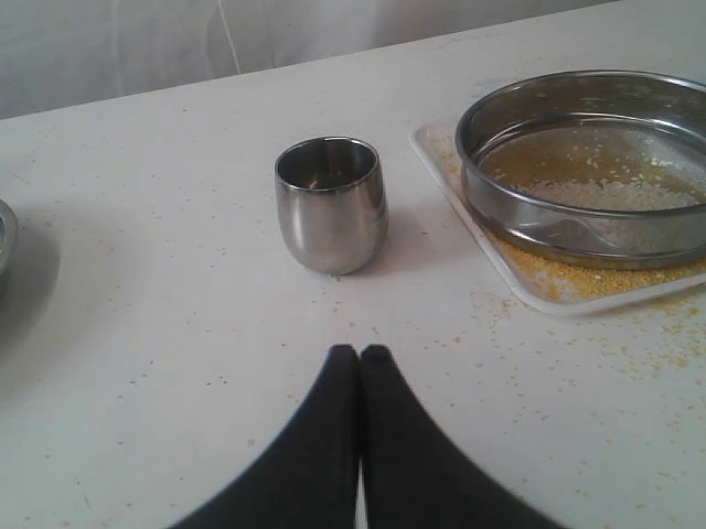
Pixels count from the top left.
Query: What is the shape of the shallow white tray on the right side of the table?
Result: Rectangular with rounded corners
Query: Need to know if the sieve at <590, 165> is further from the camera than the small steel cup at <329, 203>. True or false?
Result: true
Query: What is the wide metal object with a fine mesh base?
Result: A sieve
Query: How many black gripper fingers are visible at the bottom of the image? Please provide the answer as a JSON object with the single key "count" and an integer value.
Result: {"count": 2}
